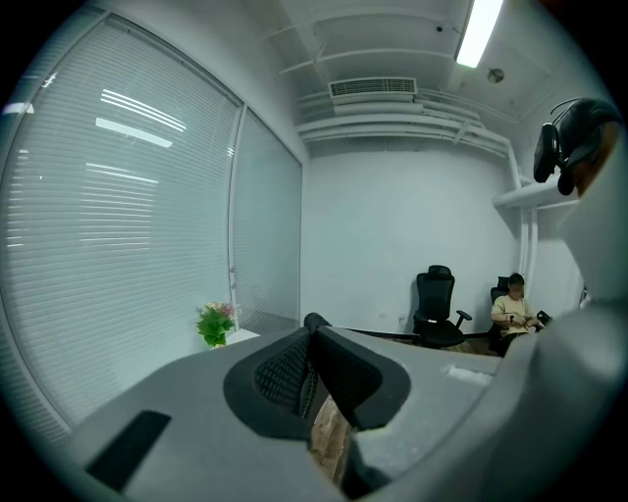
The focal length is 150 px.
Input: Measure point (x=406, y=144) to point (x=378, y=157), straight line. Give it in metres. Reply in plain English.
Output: The distance is about 0.50 m.
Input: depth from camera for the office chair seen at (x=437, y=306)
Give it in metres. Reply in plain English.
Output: It's 1.48 m away.
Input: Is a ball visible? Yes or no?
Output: No.
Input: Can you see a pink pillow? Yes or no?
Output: No.
